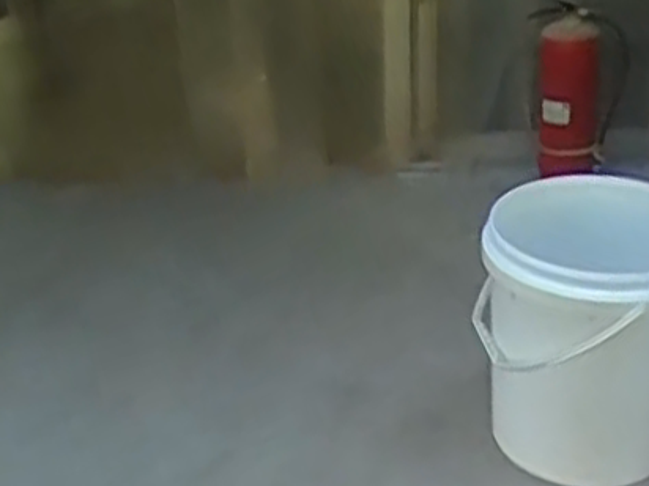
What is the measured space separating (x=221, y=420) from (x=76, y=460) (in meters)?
0.259

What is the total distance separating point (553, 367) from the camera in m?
1.444

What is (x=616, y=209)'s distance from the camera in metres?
1.408

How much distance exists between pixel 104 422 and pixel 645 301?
0.820 meters

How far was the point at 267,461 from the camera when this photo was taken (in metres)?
1.678

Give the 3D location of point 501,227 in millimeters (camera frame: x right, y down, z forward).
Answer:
(253, -22, 1420)

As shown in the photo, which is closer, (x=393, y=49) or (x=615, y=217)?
(x=615, y=217)

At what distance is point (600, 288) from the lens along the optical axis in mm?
1332

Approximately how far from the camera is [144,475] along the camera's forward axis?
1.527m

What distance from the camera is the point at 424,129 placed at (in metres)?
2.603

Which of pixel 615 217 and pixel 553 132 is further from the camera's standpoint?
pixel 553 132

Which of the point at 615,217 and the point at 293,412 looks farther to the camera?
the point at 293,412

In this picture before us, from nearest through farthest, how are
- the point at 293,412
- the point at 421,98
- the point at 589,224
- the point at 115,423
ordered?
the point at 589,224 → the point at 115,423 → the point at 293,412 → the point at 421,98

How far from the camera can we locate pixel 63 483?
150.3 centimetres

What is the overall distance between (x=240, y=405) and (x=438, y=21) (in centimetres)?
127.2

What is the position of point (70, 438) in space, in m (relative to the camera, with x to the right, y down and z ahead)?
(-0.395, 0.303, 1.518)

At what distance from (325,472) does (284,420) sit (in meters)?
0.124

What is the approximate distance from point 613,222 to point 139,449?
2.594 feet

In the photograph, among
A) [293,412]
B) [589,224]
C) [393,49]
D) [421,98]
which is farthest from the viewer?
[393,49]

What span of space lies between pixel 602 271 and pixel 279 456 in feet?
2.189

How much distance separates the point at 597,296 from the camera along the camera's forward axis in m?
1.336

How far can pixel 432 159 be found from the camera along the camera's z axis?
9.053 feet

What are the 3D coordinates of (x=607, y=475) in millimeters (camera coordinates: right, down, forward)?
(430, 355, 1515)
